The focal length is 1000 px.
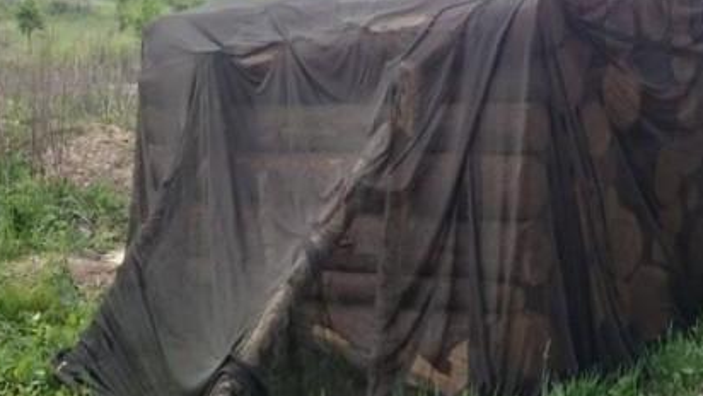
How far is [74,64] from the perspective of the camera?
507 inches

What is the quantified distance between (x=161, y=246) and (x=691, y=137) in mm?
3135

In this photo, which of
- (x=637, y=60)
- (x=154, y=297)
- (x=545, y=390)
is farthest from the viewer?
(x=154, y=297)

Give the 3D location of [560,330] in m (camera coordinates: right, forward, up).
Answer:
(0.92, 4.30, -0.58)

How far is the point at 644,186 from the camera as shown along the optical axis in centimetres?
502

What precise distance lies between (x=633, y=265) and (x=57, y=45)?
11.5 m

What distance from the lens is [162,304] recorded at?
5.94 m

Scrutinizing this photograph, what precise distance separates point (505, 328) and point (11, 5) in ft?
103

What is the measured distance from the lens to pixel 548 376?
4.22m

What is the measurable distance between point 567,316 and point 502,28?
1.34 meters

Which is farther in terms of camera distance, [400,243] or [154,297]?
[154,297]

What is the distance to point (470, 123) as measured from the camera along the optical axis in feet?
14.6

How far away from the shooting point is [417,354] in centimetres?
447

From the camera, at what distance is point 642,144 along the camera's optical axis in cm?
503

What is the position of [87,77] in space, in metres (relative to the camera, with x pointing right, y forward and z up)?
(-3.22, 12.66, 1.48)

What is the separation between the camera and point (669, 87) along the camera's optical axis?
5.21m

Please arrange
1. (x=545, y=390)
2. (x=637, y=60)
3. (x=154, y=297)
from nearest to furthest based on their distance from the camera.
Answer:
1. (x=545, y=390)
2. (x=637, y=60)
3. (x=154, y=297)

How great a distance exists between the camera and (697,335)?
5055 mm

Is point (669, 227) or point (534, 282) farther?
point (669, 227)

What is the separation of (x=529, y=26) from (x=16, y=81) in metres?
8.33

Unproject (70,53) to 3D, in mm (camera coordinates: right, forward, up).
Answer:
(-3713, 13718, 1921)

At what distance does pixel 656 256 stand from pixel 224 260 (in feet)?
7.63

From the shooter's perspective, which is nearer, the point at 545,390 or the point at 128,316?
the point at 545,390
